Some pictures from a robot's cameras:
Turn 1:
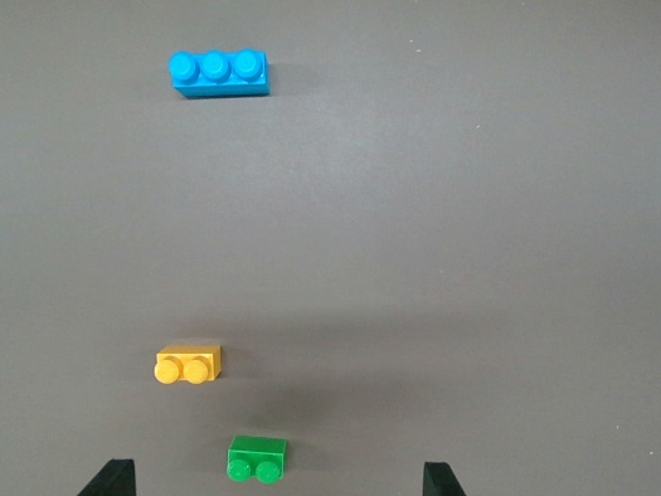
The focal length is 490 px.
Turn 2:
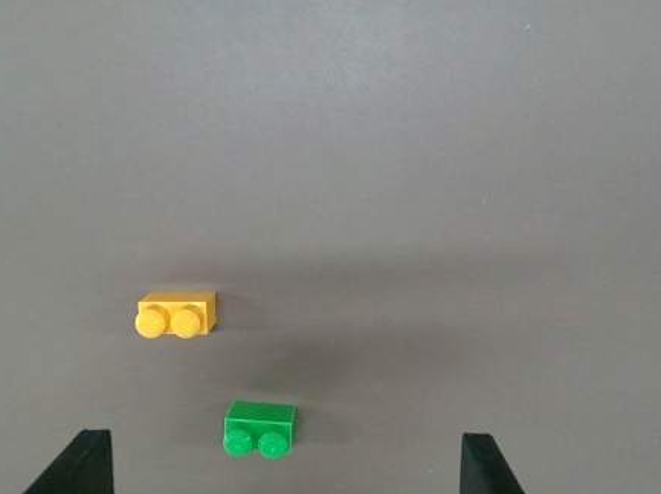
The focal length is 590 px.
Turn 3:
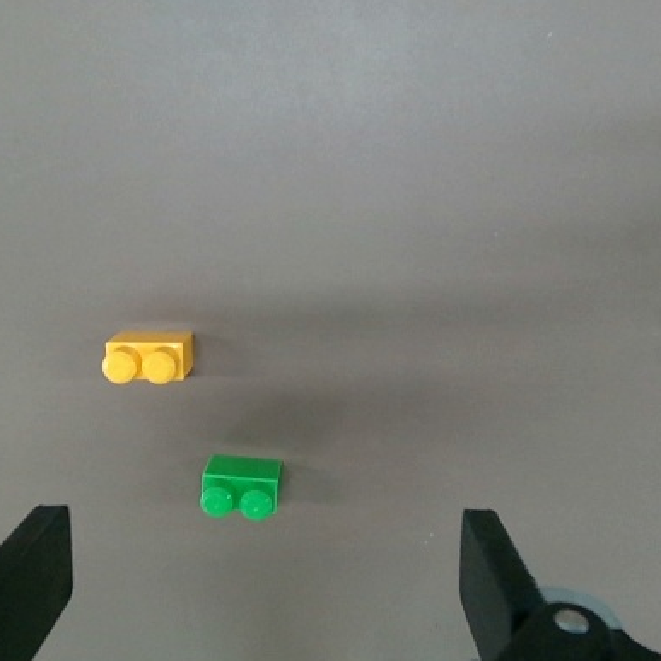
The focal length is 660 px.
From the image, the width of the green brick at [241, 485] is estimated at 6.4cm.
